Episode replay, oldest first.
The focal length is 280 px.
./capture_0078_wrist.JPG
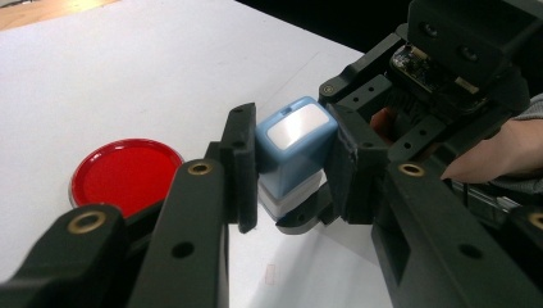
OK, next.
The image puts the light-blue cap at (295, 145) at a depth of 4 in.
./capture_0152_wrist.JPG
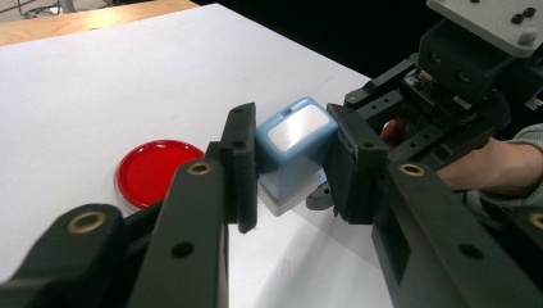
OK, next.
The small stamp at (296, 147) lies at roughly 4 in from the camera.
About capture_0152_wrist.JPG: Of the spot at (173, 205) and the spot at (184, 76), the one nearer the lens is the spot at (173, 205).
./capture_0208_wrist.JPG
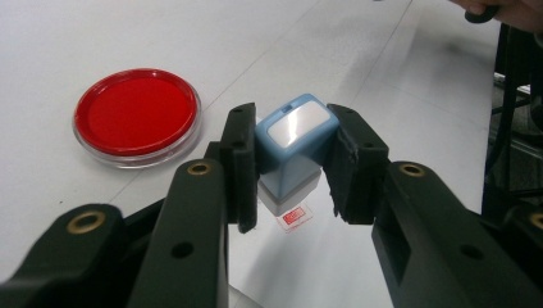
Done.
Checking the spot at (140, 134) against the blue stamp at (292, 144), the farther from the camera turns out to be the spot at (140, 134).
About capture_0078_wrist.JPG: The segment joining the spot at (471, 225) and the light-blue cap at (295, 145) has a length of 2 in.
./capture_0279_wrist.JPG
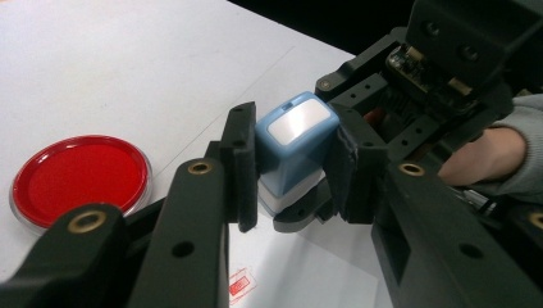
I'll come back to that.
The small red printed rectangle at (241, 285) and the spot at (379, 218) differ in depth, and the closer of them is the spot at (379, 218).
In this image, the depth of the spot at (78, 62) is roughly 11 in.
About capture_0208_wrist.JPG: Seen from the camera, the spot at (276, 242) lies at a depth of 6 in.
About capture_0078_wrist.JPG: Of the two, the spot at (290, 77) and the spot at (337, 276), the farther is the spot at (290, 77).
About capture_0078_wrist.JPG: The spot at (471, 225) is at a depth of 2 in.
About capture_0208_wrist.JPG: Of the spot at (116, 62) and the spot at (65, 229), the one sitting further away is the spot at (116, 62).
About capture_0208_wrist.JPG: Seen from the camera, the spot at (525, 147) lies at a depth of 46 in.
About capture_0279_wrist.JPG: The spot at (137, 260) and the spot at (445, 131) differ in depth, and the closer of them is the spot at (137, 260).
